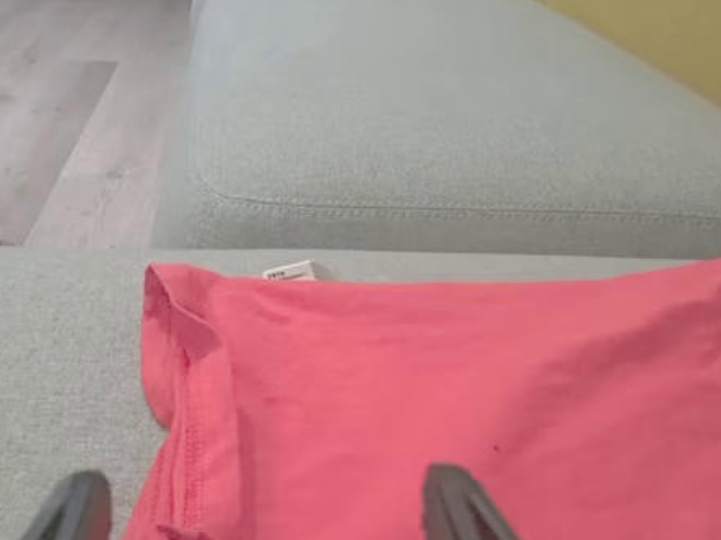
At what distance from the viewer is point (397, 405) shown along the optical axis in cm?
28.0

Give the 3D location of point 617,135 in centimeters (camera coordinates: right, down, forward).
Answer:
(20.8, -10.6, 71.0)

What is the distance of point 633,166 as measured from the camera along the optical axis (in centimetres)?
67.0

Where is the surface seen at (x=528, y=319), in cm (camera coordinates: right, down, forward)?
(6.6, 2.1, 32.7)

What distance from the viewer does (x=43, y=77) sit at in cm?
212.7

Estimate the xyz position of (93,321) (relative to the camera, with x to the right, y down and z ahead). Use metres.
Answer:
(-0.117, 0.022, 0.341)

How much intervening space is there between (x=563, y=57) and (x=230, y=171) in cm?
48.9

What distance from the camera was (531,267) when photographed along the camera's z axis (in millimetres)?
436

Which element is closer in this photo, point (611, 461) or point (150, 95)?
point (611, 461)

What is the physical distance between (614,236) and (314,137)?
240 mm

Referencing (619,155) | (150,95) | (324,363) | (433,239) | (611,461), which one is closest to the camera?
(611,461)

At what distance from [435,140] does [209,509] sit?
495 mm

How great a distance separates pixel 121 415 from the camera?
0.904ft

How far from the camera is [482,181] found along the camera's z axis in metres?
0.636

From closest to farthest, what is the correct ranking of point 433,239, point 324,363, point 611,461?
point 611,461
point 324,363
point 433,239

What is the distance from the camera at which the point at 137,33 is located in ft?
8.823

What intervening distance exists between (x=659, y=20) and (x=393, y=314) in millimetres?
944

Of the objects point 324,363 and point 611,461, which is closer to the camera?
point 611,461

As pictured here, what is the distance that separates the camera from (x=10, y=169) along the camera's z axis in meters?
1.517

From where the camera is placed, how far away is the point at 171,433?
24.1 cm

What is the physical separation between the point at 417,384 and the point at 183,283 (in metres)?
0.100

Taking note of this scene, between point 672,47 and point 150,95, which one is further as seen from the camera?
point 150,95
